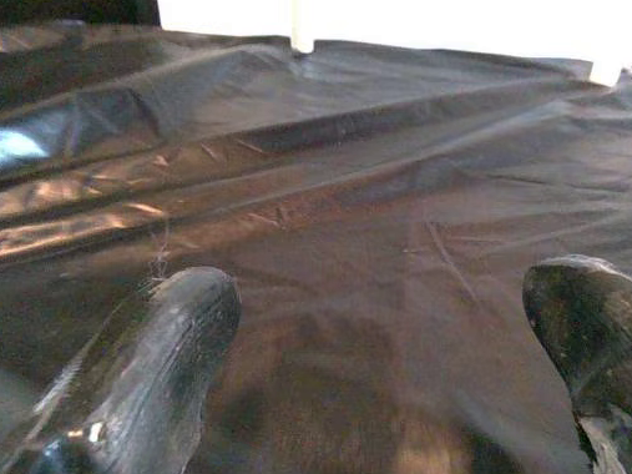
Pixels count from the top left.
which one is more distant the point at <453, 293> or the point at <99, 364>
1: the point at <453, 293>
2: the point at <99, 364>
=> 1
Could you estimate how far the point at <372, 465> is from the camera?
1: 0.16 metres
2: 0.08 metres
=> 1
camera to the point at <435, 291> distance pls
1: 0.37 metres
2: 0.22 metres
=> 2
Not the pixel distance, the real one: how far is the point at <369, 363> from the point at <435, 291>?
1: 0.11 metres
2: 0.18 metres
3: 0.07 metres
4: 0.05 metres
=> 4
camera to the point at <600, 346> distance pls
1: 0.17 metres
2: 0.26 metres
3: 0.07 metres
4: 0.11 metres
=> 3
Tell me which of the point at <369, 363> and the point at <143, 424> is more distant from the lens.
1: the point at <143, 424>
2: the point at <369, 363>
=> 2
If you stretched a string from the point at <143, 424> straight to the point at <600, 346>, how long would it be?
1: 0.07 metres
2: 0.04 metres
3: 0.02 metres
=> 1
